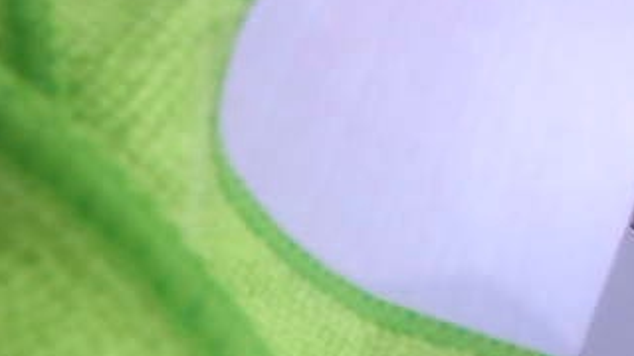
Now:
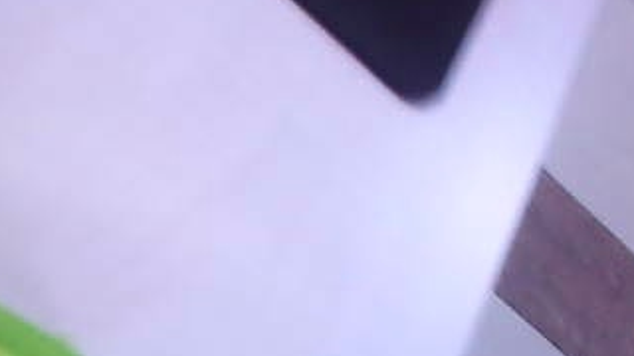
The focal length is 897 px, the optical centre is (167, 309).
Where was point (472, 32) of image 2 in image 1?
out of view
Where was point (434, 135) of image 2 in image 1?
out of view
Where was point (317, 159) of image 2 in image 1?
out of view
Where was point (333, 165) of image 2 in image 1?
out of view
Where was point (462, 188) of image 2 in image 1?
out of view
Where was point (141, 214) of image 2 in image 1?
out of view
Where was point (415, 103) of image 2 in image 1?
out of view
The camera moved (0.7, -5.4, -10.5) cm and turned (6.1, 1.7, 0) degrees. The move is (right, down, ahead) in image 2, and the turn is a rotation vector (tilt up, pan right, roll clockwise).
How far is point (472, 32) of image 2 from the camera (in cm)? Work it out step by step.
Same point in image 1: out of view, so can't triangulate
Depth ≈ 33.3 cm
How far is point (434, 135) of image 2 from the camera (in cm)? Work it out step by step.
Same point in image 1: out of view, so can't triangulate
Depth ≈ 31.1 cm
